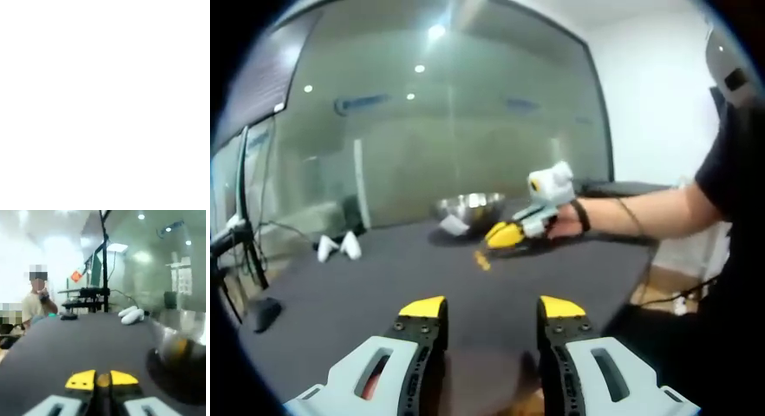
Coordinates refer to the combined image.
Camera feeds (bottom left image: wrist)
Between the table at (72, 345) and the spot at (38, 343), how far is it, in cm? 11.1 cm.
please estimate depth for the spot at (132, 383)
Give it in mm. 75 mm.
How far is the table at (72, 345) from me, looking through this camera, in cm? 26.4 cm.
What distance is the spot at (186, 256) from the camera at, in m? 0.385 m.
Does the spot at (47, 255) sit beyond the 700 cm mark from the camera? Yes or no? No.
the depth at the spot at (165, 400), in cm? 8.9 cm.
